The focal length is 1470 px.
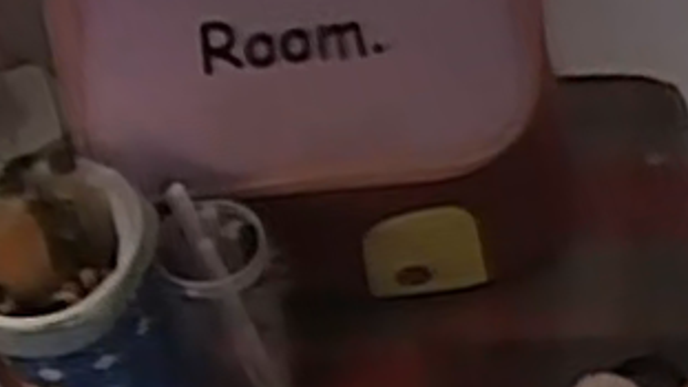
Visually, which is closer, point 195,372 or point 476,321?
point 195,372

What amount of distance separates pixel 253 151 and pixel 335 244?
0.075 metres

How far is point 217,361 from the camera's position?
689 mm

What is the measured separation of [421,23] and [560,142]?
168 millimetres

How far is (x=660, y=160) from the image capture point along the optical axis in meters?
0.811

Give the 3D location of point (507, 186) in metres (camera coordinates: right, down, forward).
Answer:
(0.088, -0.004, 0.785)

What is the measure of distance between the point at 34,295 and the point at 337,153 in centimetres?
15.2

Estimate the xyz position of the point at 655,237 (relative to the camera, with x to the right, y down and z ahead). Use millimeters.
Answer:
(168, 24, 785)

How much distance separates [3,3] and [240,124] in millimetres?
215

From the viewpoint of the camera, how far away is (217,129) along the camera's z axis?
675 millimetres

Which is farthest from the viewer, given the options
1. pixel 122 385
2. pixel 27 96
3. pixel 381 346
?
pixel 27 96

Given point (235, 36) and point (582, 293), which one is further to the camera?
point (582, 293)

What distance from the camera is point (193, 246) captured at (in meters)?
0.662

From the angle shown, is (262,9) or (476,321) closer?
(262,9)

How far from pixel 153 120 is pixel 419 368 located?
0.191 metres

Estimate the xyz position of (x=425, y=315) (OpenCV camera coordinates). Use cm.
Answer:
(4.2, 6.3, 76.1)

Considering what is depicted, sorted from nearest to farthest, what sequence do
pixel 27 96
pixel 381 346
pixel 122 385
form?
pixel 122 385 → pixel 381 346 → pixel 27 96

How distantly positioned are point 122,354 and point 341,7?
18.1 cm

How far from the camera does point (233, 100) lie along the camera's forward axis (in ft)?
2.202

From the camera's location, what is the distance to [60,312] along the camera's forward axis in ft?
1.984

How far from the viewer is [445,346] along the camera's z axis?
756mm

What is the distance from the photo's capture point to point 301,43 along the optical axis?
66.5cm

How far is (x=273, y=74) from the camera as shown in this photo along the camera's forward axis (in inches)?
26.26
